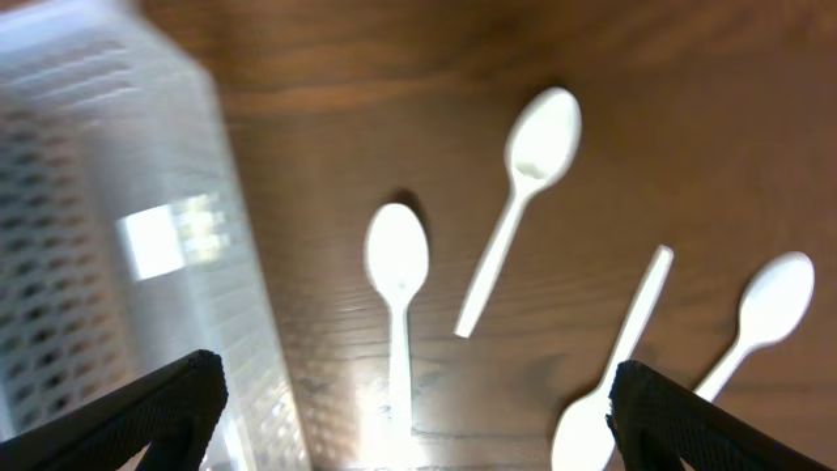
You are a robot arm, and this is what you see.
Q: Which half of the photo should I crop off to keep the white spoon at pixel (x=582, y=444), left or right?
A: left
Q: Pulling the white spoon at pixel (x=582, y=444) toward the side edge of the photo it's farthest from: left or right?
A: left
